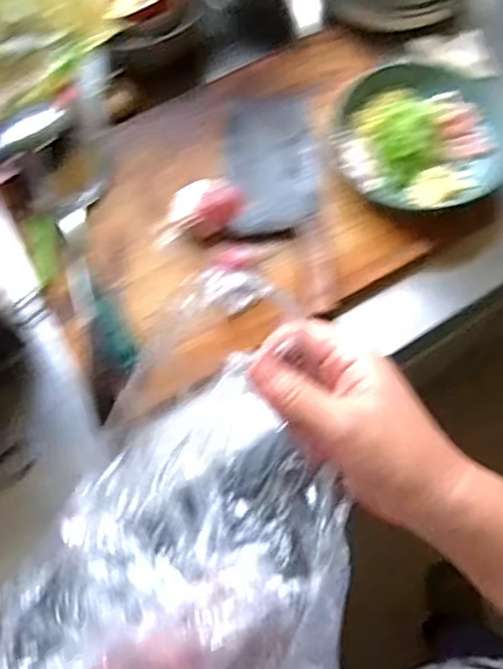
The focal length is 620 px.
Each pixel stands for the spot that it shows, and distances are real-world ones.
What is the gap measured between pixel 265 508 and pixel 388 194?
1.314 feet

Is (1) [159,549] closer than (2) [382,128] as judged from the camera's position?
Yes

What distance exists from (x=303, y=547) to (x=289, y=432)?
0.195 feet

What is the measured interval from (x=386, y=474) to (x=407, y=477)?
0.43 inches

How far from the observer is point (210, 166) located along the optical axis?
0.693 meters

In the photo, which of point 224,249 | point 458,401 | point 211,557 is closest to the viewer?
point 211,557

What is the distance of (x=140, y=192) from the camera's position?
26.47 inches

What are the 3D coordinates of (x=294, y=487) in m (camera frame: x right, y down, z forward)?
(0.023, 0.082, 0.337)

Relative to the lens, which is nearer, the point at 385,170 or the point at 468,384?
the point at 385,170

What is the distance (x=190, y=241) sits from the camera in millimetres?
658

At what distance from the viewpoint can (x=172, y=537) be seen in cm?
34.0

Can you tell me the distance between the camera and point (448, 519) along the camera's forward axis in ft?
1.048

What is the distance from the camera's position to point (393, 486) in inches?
12.54

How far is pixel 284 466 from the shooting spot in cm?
34.0

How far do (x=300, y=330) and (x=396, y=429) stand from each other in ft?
0.250

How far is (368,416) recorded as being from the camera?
1.051 feet

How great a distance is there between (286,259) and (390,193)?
129 millimetres

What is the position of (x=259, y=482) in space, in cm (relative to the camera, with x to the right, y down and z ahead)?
(0.4, 8.0, 33.7)

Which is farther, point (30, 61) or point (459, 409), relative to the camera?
point (459, 409)

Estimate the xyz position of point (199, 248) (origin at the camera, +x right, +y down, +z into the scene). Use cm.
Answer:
(-5.5, -9.2, 66.0)

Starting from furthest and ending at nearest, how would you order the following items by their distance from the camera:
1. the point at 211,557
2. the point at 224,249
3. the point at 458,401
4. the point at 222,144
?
the point at 458,401, the point at 222,144, the point at 224,249, the point at 211,557

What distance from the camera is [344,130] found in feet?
2.184

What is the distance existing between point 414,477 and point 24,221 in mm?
506
